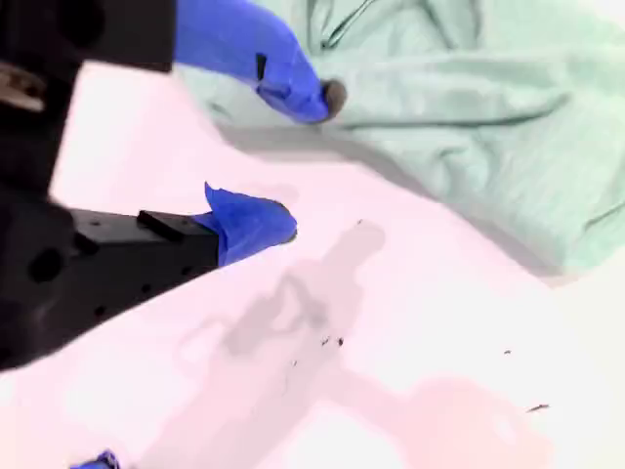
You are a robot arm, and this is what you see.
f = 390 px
- Let me know the depth of the point at [461, 322].
- 14.0 centimeters.
- what depth is the point at [516, 355] at
- 13.0 centimeters.
- Is the point at [443, 395] less than 30 centimeters from the camera? Reply YES or NO.
- YES.
- depth from camera for the point at [442, 266]
- 14.6 centimeters.
- Determine whether the point at [387, 345] is located at a distance greater than 20 centimeters from the camera. Reply YES or NO.
- NO.
- Can you tell how far the point at [520, 256] is from the camera?
- 13.5 centimeters.
- What is the direct line distance between the point at [442, 266] and the point at [516, 355]?
- 3.9 centimeters.
- dist the point at [443, 395] to the point at [387, 345]?
- 2.6 centimeters.
